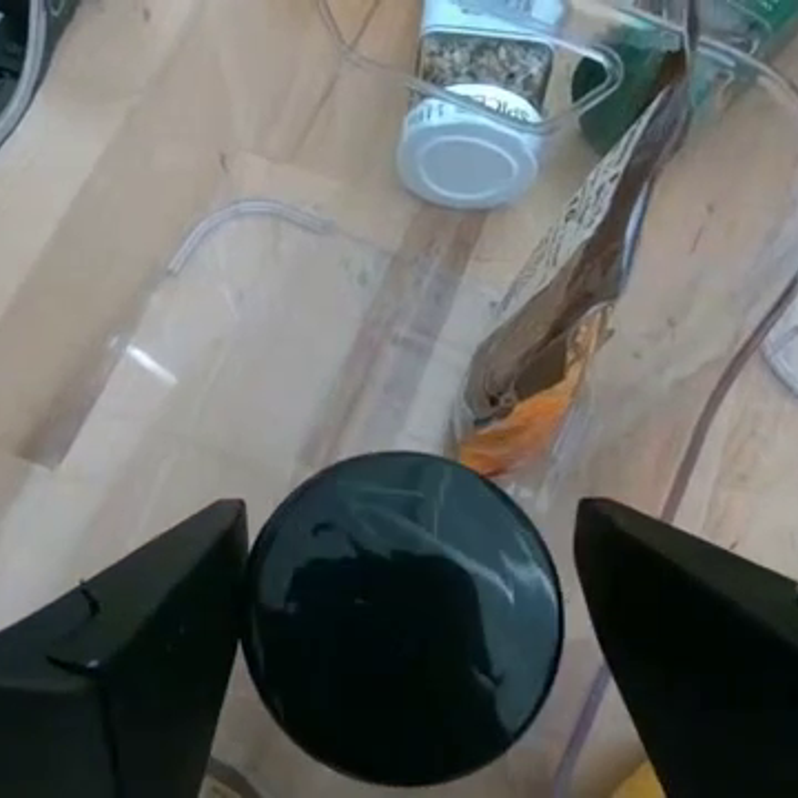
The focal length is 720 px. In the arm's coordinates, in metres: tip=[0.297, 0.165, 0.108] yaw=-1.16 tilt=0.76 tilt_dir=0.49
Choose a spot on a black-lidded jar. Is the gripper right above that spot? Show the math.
Black-lidded jar: at (400, 615)
Going straight down, the gripper lands at: (409, 524)
Gap right in the picture ≈ -0.002 m
Gap up in the picture ≈ -0.014 m
Picture right, in the arm's axes = (cos(yaw), sin(yaw)) = (cos(-1.16), sin(-1.16)) = (0.399, -0.917)
Picture up, in the arm's axes = (-sin(yaw), cos(yaw)) = (0.917, 0.399)
Move = gap right * picture right + gap up * picture up = -0.002 * (0.399, -0.917) + (-0.014) * (0.917, 0.399) = (-0.014, -0.004) m
New position = tip + move = (0.297, 0.165) + (-0.014, -0.004) = (0.283, 0.161) m
Distance to move = sqrt((-0.014)^2 + (-0.004)^2) = 0.015 m
Lined up (within 0.02 m)? 0.015 < 0.02, so yes
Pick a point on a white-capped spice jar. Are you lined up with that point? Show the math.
White-capped spice jar: at (484, 94)
Going straight down, the gripper lands at: (409, 524)
Gap right in the picture ≈ 0.028 m
Gap up in the picture ≈ 0.144 m
Picture right, in the arm's axes = (cos(yaw), sin(yaw)) = (cos(-1.16), sin(-1.16)) = (0.399, -0.917)
Picture up, in the arm's axes = (-sin(yaw), cos(yaw)) = (0.917, 0.399)
Move = gap right * picture right + gap up * picture up = 0.028 * (0.399, -0.917) + 0.144 * (0.917, 0.399) = (0.143, 0.032) m
New position = tip + move = (0.297, 0.165) + (0.143, 0.032) = (0.440, 0.197) m
Distance to move = sqrt(0.143^2 + 0.032^2) = 0.147 m
Lined up (within 0.02 m)? 0.147 >= 0.02, so no
